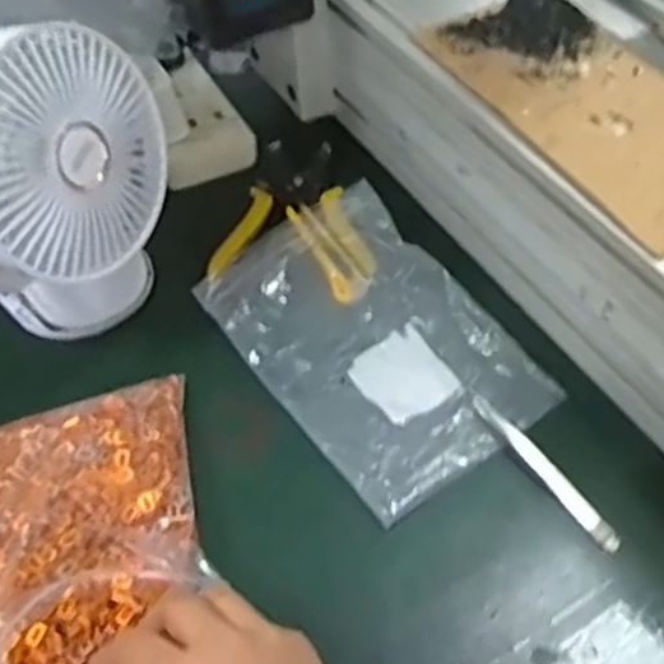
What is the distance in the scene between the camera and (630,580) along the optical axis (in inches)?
18.27

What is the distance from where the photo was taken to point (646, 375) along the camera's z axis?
46.2cm

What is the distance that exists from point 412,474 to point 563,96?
0.248 meters

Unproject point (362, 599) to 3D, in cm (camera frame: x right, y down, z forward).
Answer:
(1.8, 14.1, 46.7)

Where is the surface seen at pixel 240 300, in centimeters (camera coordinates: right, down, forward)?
(-6.1, -2.3, 59.4)

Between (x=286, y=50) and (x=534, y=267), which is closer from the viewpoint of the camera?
(x=534, y=267)

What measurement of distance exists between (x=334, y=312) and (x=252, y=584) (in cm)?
19.2

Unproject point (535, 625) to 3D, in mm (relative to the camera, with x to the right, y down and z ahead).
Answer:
(108, 153, 452)

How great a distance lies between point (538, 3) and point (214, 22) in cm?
21.5

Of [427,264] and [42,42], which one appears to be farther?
[427,264]

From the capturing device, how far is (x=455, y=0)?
0.588 m

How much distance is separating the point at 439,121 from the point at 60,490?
314mm

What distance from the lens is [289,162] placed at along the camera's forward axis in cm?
68.2

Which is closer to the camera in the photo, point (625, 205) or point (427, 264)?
point (625, 205)

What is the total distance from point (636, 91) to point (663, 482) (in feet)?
0.784

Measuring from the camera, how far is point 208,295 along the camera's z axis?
0.594 meters

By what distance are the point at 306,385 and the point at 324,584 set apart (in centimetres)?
13.3

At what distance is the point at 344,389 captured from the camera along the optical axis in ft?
1.824

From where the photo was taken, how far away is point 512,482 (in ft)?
1.669

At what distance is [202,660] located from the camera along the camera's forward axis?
393 mm

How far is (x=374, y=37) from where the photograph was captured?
0.586 m

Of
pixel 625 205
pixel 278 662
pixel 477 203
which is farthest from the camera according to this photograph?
pixel 477 203

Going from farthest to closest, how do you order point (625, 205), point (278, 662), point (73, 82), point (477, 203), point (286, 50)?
1. point (286, 50)
2. point (477, 203)
3. point (73, 82)
4. point (625, 205)
5. point (278, 662)
